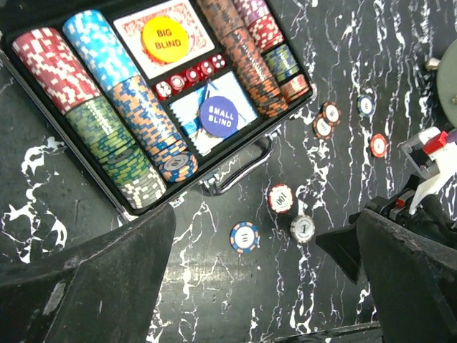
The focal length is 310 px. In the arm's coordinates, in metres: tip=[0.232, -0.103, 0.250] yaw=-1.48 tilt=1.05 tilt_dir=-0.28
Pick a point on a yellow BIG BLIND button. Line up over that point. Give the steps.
Yellow BIG BLIND button: at (163, 39)
Going straight down, the gripper lands at: (153, 200)
Gap right in the image ≈ -0.003 m
Gap up in the image ≈ 0.172 m
Image right, in the arm's axes = (cos(yaw), sin(yaw)) = (cos(-1.48), sin(-1.48)) = (0.091, -0.996)
Image up, in the arm's axes = (-sin(yaw), cos(yaw)) = (0.996, 0.091)
Move = gap right × image right + gap up × image up = -0.003 × (0.091, -0.996) + 0.172 × (0.996, 0.091) = (0.171, 0.019) m
Goal = tip + move = (0.232, -0.103) + (0.171, 0.019) = (0.403, -0.084) m
Distance to move = √(0.171² + 0.019²) = 0.172 m
Lined up already (within 0.02 m)? 0.172 ≥ 0.02, so no
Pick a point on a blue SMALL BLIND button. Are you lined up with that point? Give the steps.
Blue SMALL BLIND button: at (218, 117)
Going straight down, the gripper lands at: (153, 200)
Gap right in the image ≈ 0.059 m
Gap up in the image ≈ 0.095 m
Image right, in the arm's axes = (cos(yaw), sin(yaw)) = (cos(-1.48), sin(-1.48)) = (0.091, -0.996)
Image up, in the arm's axes = (-sin(yaw), cos(yaw)) = (0.996, 0.091)
Move = gap right × image right + gap up × image up = 0.059 × (0.091, -0.996) + 0.095 × (0.996, 0.091) = (0.100, -0.050) m
Goal = tip + move = (0.232, -0.103) + (0.100, -0.050) = (0.332, -0.153) m
Distance to move = √(0.100² + (-0.050)²) = 0.112 m
Lined up (within 0.02 m)? 0.112 ≥ 0.02, so no
